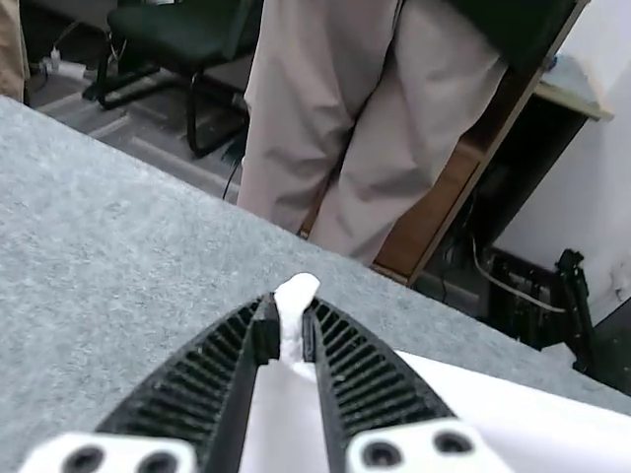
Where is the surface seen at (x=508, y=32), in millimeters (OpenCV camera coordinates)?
(232, -225, 510)

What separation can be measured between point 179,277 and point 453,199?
0.76m

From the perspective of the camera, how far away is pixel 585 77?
1.14 m

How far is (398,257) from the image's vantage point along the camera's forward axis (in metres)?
1.12

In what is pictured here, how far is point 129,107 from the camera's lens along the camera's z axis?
5.765 feet

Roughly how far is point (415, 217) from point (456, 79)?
513mm

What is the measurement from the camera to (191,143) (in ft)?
5.24

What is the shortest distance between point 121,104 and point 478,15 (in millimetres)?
1570

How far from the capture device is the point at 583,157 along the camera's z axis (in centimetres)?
122.9

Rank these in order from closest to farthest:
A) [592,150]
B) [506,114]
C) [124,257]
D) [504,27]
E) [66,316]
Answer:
1. [66,316]
2. [124,257]
3. [504,27]
4. [506,114]
5. [592,150]

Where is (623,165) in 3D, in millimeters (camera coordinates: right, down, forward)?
(853, -175, 1196)

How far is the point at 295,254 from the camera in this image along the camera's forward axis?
0.39 m

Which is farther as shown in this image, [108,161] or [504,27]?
[504,27]

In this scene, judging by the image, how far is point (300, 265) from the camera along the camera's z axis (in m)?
0.38

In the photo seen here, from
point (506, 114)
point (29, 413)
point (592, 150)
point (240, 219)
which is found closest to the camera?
point (29, 413)

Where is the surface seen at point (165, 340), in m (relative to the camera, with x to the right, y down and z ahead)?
(-0.093, 0.074, 0.303)

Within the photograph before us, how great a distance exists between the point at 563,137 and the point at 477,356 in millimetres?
1062

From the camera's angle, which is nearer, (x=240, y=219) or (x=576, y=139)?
(x=240, y=219)

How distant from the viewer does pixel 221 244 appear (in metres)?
0.38

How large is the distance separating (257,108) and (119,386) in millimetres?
476

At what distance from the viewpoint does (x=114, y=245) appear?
36.0cm

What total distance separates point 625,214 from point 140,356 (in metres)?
1.39

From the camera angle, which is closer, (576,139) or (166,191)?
(166,191)
